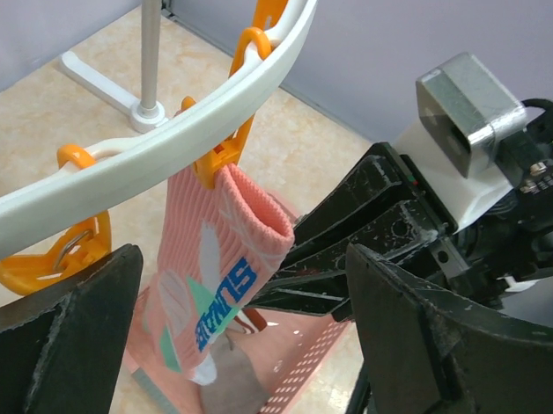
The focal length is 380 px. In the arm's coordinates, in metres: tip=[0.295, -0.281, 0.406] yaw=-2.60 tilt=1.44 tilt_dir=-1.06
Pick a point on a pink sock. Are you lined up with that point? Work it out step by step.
Pink sock: pixel (197, 284)
Going straight down, the gripper lands at: (175, 383)
Offset right in the picture ≈ -0.010 m (measured parallel to the ground, though from here the point appears right of the landing spot)
Offset up in the picture ≈ 0.008 m
Picture right, in the arm's axes = (cos(yaw), sin(yaw)) = (cos(-2.60), sin(-2.60)) = (-0.857, -0.516)
Picture up, in the arm's axes = (-sin(yaw), cos(yaw)) = (0.516, -0.857)
Move = offset right × picture right + offset up × picture up = -0.010 × (-0.857, -0.516) + 0.008 × (0.516, -0.857) = (0.013, -0.002) m
New position = tip + move = (0.295, -0.281) + (0.013, -0.002) = (0.308, -0.283) m
Length of the move = √(0.013² + (-0.002)²) = 0.013 m
Lined up (within 0.02 m)? 0.013 < 0.02, so yes
